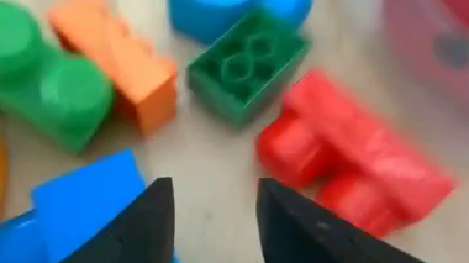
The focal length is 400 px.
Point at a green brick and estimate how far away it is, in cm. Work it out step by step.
Location: (247, 64)
Endpoints: (205, 105), (293, 28)
Size in pixels = √((293 - 205)² + (105 - 28)²) = 117 px
Actual size ≈ 5.1 cm
Depth = focal length × actual size / size in pixels = 400 × 5.1 / 117 = 17.4 cm
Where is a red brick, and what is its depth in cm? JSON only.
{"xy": [348, 153], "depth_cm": 14.2}
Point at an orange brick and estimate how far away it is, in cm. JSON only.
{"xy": [114, 58], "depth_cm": 16.4}
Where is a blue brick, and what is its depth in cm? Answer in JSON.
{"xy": [94, 209], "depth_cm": 13.6}
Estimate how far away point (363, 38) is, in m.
0.202
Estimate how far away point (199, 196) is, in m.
0.170
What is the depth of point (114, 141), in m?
0.184
